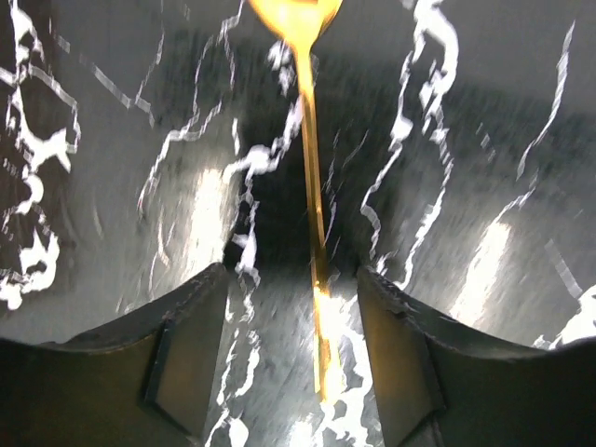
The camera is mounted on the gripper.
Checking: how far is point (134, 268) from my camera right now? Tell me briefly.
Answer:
That's 155 mm.
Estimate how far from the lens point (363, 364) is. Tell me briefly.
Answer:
About 166 mm from the camera.
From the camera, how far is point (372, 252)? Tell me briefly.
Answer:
151 mm or so.
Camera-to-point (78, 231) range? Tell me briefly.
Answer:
It's 151 mm away.
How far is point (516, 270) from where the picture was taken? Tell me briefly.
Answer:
152 mm.
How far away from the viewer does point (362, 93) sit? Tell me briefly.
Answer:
Depth: 135 mm.
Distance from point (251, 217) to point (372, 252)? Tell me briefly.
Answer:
Just about 52 mm.
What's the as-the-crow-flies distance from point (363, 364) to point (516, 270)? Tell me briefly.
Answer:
About 78 mm, straight-line.
